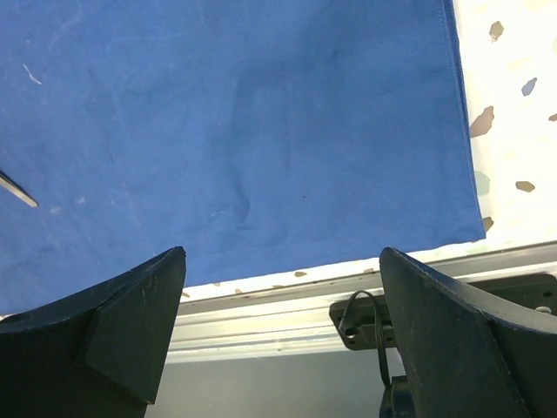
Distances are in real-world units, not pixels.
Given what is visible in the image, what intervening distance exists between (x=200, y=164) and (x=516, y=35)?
0.759ft

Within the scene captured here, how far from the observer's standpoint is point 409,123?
23.1 centimetres

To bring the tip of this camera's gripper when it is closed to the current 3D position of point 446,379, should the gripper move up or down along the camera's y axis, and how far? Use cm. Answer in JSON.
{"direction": "down", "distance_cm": 2.5}

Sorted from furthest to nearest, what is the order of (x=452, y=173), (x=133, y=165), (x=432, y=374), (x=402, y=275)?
(x=133, y=165), (x=452, y=173), (x=402, y=275), (x=432, y=374)

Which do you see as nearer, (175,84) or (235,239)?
(175,84)

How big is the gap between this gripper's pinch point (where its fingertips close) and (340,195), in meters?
0.138

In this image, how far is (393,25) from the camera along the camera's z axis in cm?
20.0

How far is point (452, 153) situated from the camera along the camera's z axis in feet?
0.767

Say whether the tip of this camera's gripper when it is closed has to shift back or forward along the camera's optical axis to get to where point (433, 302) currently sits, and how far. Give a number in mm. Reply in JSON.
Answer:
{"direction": "back", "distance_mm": 53}

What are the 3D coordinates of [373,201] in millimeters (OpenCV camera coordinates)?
(70, -10, 271)

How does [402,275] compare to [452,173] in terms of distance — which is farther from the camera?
[452,173]

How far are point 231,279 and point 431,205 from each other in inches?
8.25

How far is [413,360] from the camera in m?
0.111

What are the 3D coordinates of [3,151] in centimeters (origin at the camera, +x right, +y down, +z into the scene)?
(-26.2, -5.9, 31.4)

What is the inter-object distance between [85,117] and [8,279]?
1.029ft

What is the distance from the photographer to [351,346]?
37.2 cm

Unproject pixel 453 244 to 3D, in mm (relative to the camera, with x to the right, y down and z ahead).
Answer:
(132, 23, 267)

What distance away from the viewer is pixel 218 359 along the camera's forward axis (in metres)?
0.459

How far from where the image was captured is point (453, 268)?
0.304 metres

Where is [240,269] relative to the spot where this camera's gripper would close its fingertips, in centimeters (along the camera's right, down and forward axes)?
(-4.4, 3.8, 19.8)

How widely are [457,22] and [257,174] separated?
0.554 feet

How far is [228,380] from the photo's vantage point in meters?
0.486

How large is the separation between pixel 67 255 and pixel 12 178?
0.103 meters

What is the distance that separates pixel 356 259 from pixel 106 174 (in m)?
0.239

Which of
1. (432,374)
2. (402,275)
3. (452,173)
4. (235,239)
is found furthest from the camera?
(235,239)

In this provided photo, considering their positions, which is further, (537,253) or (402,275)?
(537,253)

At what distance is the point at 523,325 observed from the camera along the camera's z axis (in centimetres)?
6.5
